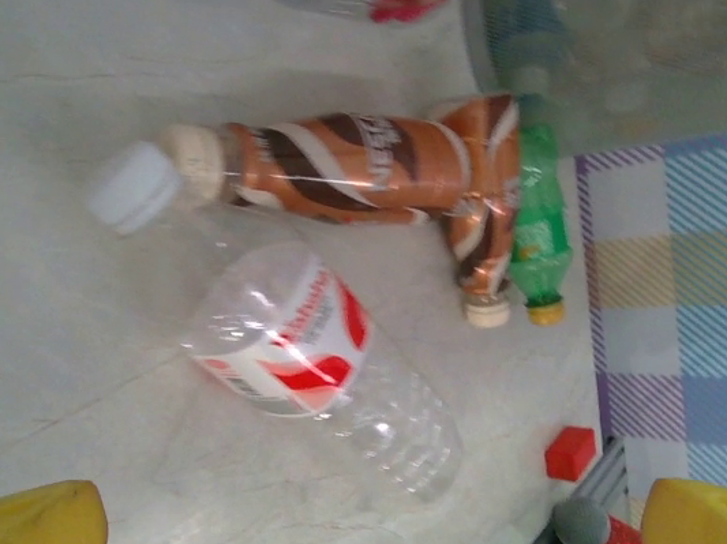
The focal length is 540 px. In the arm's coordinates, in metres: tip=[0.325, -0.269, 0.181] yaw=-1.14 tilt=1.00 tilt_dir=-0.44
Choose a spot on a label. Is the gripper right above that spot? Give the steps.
Label: pixel (304, 360)
Where the gripper would land: (37, 437)
Gap right in the picture ≈ 0.073 m
Gap up in the picture ≈ 0.027 m
Picture right, in the arm's axes = (cos(yaw), sin(yaw)) = (cos(-1.14), sin(-1.14)) = (0.418, -0.909)
Picture up, in the arm's axes = (-sin(yaw), cos(yaw)) = (0.909, 0.418)
Move = gap right × picture right + gap up × picture up = 0.073 × (0.418, -0.909) + 0.027 × (0.909, 0.418) = (0.055, -0.055) m
New position = tip + move = (0.325, -0.269) + (0.055, -0.055) = (0.380, -0.324) m
Length of the move = √(0.055² + (-0.055)²) = 0.078 m
Lined up (within 0.02 m)? 0.078 ≥ 0.02, so no
